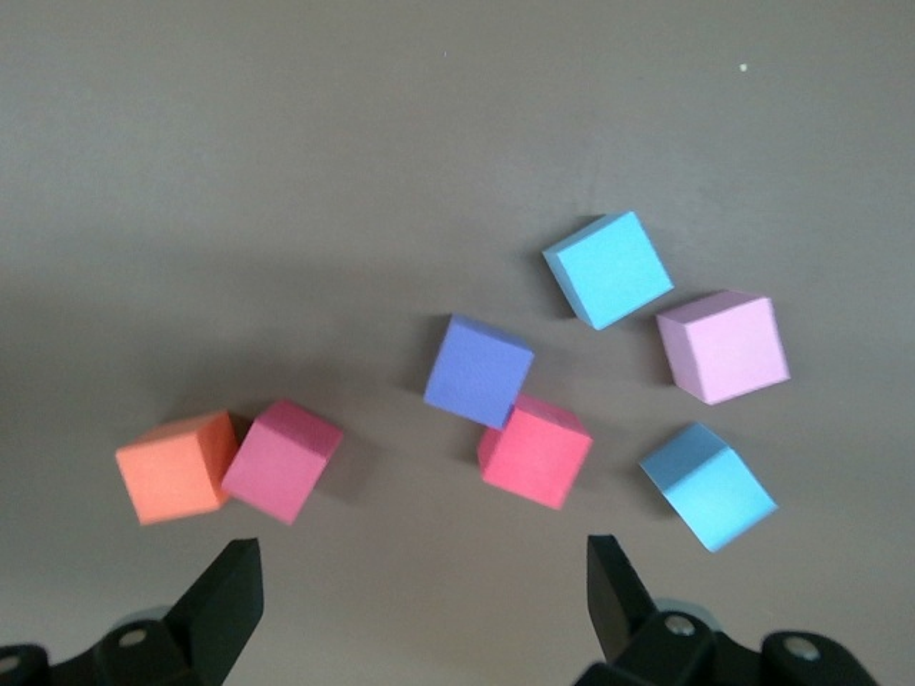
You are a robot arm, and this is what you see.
> If a robot misplaced the purple block near (722, 343) onto the red block near (532, 458)'s location, which direction in the image fixes it, left or right?
Right.
> Relative to the purple block near (722, 343), is the camera's pointing error a rightward one?
No.
> If the camera image is displayed rotated a half-turn, which side, left or right, would the orange block near (173, 468) be on relative to the red block near (532, 458)?
Right.
> If y coordinates were measured upward from the bottom edge of the photo, which of the purple block near (722, 343) or the red block near (532, 458) would have the larger y?
The purple block.
